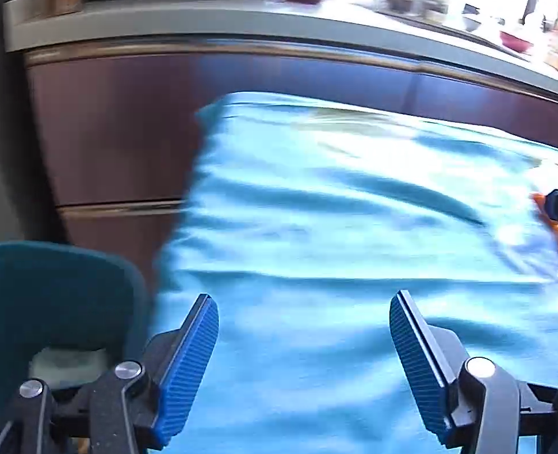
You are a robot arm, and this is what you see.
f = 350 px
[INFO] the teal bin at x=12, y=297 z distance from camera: 0.252m.
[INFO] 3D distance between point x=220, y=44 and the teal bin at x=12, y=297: 0.455m.
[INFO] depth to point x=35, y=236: 0.581m.
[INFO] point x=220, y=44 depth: 0.500m.
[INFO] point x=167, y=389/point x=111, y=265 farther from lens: Point x=111, y=265.
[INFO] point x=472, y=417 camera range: 0.062m.
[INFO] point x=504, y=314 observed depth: 0.193m.
